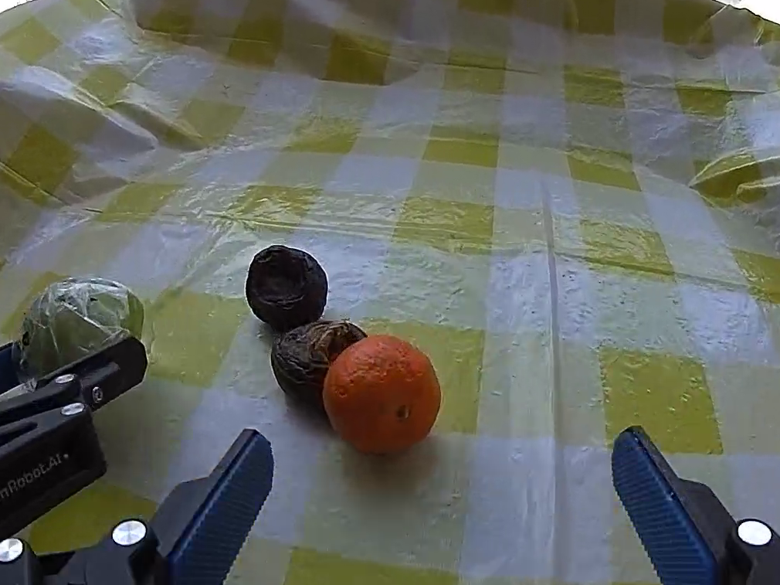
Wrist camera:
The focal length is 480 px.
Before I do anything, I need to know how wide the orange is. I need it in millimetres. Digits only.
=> 40
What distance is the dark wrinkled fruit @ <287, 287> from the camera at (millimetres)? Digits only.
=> 206
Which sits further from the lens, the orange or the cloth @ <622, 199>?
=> cloth
